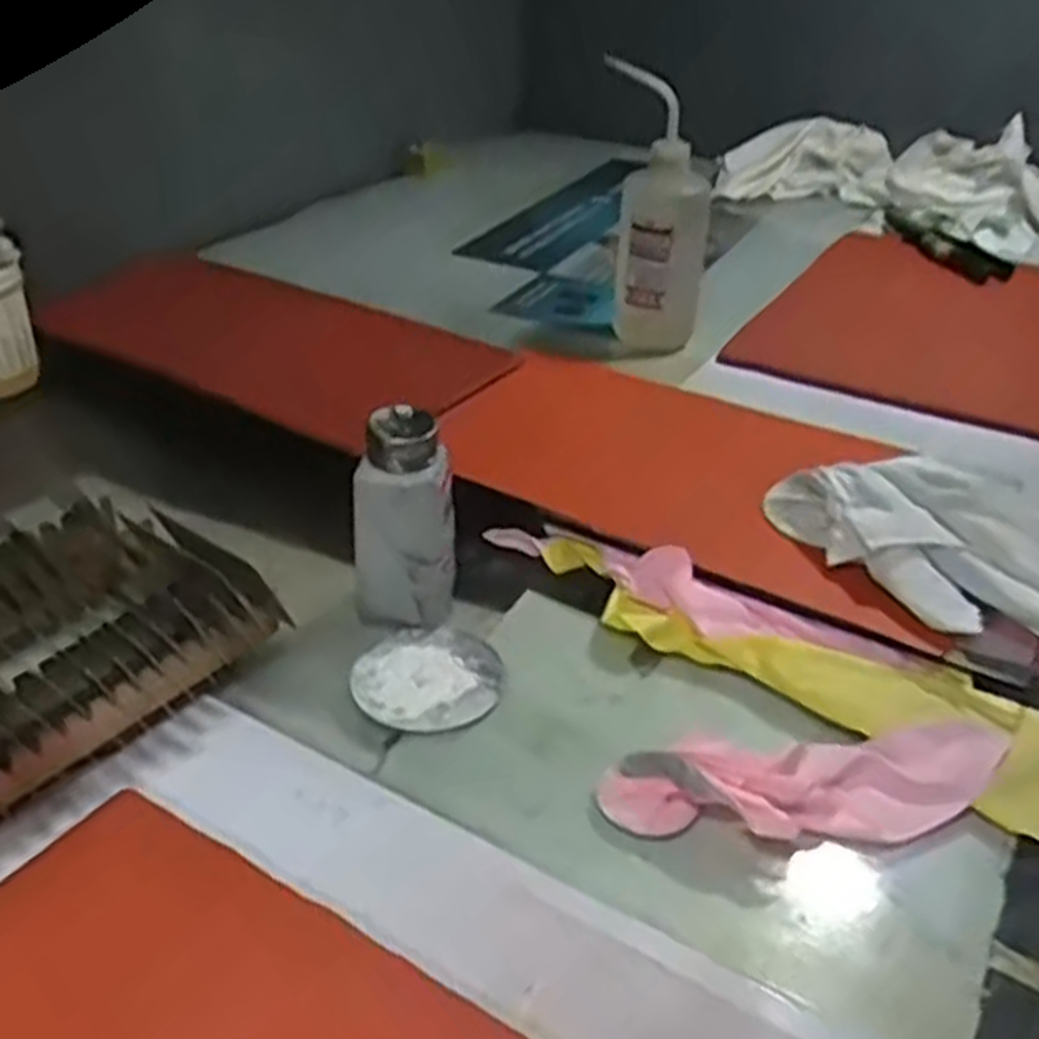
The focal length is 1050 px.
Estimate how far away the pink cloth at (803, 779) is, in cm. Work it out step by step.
Opposite edges: (597, 802), (999, 768)
True span ~ 19.8 cm
Span in pixels = sqrt((999 - 597)**2 + (802 - 768)**2) = 403 px
Depth = focal length * true span / span in pixels = 1050 * 19.8 / 403 = 51.6 cm
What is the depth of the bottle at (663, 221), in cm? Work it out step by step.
Opposite edges: (651, 72), (663, 353)
True span ~ 23.1 cm
Span in pixels = sqrt((663 - 651)**2 + (353 - 72)**2) = 281 px
Depth = focal length * true span / span in pixels = 1050 * 23.1 / 281 = 86.3 cm
